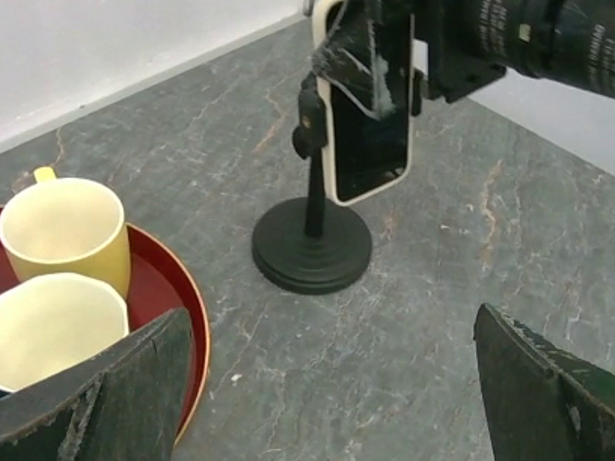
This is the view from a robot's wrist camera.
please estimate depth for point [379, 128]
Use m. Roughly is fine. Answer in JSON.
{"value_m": 0.42}
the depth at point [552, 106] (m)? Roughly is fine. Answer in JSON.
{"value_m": 0.73}
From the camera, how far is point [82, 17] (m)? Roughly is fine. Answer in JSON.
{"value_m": 0.64}
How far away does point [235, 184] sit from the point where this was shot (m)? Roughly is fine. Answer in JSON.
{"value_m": 0.61}
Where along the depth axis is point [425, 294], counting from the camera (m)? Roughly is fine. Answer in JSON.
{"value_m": 0.53}
